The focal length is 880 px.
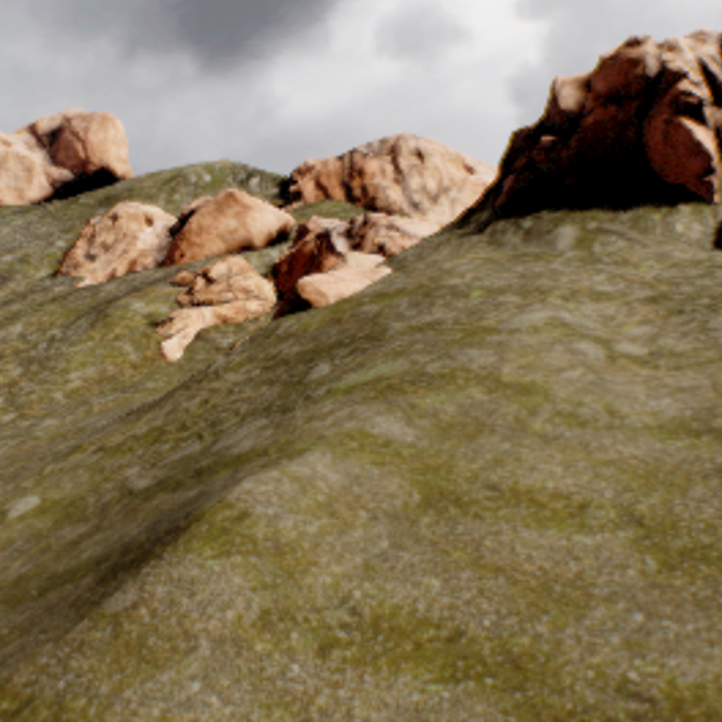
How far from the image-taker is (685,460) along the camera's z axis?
1244 cm

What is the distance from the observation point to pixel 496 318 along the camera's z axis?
19.4 metres

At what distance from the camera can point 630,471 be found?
1220 centimetres

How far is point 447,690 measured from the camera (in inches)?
322

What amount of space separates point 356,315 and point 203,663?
15364 millimetres

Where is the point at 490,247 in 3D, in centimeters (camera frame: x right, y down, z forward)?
(383, -354, 2697)

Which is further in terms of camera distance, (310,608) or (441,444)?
(441,444)

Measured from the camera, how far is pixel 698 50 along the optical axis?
28.7 meters

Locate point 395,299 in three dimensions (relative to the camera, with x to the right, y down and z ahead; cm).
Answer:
(82, -171, 2348)

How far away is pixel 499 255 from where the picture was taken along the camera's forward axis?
25730 millimetres

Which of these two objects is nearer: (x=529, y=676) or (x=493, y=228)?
(x=529, y=676)

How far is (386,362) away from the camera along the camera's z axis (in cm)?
1811

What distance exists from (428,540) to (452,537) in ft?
0.97

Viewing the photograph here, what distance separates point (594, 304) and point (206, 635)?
1349cm

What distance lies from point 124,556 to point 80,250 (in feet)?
207

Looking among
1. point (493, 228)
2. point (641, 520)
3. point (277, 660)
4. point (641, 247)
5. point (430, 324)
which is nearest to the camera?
point (277, 660)

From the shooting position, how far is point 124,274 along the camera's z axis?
6453 cm

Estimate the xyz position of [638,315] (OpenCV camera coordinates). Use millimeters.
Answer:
(5717, -1025, 19076)

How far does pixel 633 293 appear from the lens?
20503 mm

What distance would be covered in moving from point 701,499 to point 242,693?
20.0ft

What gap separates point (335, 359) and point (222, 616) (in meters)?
11.4

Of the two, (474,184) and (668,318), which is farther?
(474,184)

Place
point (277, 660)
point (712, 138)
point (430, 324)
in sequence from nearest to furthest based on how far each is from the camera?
point (277, 660) < point (430, 324) < point (712, 138)
